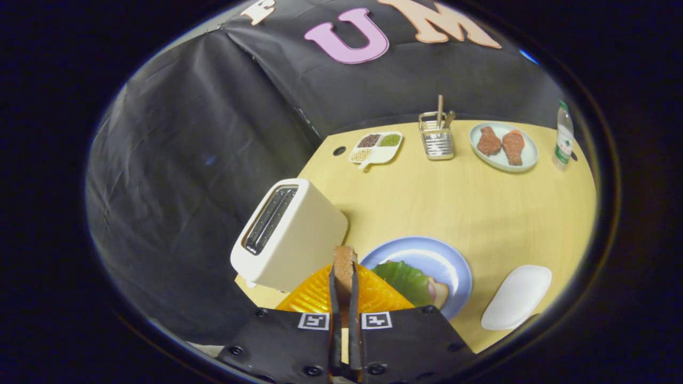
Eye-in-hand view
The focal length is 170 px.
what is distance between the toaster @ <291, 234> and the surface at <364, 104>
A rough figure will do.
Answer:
From the toaster @ <291, 234> to the surface at <364, 104> it is 0.65 meters.
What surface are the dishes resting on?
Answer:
A light wooden table
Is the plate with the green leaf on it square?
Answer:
No, the plate with the green leaf on it is round.
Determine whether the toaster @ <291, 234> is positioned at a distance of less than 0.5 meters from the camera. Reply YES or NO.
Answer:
YES.
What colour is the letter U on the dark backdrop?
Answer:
Light purple
